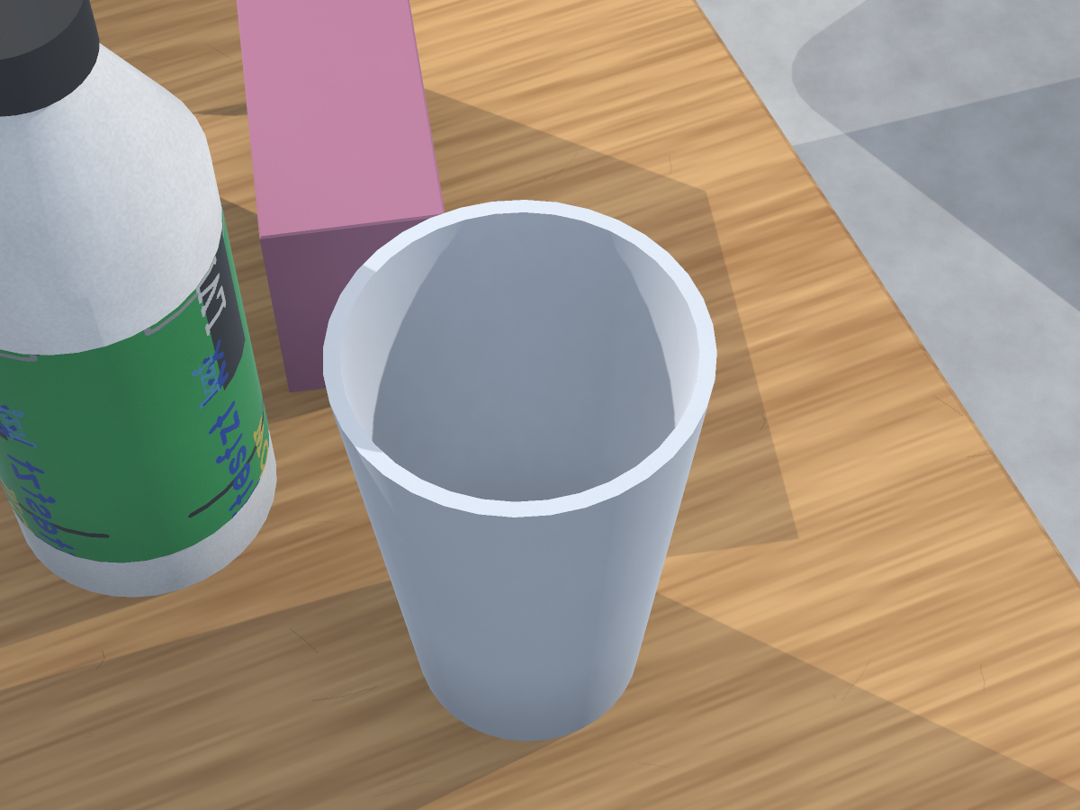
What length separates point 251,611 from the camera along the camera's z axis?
44.0 cm

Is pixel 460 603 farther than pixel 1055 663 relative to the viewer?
No

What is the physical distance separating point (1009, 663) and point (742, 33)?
137.9cm

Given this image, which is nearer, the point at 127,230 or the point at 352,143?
the point at 127,230

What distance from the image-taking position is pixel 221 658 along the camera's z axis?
0.43 meters

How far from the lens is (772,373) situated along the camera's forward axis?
0.47m

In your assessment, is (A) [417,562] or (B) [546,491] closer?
(A) [417,562]

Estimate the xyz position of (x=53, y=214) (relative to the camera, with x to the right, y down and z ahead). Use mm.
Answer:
(-85, -33, 350)

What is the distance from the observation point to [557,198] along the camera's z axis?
0.51 meters

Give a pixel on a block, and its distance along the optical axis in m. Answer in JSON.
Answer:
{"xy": [331, 153], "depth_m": 0.440}

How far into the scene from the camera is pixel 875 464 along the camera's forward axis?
0.46 m

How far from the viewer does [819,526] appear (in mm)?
451

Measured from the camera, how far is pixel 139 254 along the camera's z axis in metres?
0.36

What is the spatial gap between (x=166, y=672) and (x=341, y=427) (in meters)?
0.12

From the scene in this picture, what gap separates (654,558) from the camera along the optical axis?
1.222 ft

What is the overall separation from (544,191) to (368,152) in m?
0.08

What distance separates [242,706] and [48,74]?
0.15 metres

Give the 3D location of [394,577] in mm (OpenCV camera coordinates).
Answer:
(-28, 33, 382)
